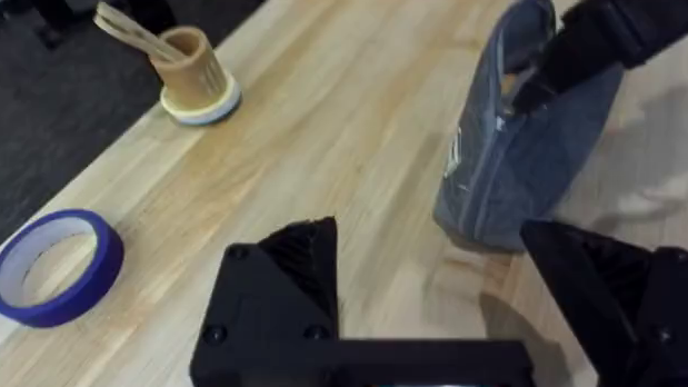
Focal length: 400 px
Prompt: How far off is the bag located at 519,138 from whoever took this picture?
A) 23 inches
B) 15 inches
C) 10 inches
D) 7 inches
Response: C

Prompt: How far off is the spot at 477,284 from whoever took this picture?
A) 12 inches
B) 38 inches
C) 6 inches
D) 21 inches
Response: A

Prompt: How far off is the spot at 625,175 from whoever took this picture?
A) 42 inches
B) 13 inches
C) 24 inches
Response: B

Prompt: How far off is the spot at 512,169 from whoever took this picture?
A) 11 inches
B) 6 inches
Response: A

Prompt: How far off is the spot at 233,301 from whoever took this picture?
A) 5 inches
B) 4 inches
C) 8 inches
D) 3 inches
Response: A

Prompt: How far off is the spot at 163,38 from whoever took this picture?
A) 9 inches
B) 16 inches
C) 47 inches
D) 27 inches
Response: B

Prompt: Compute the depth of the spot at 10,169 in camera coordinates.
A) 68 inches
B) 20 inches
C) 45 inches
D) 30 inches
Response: A

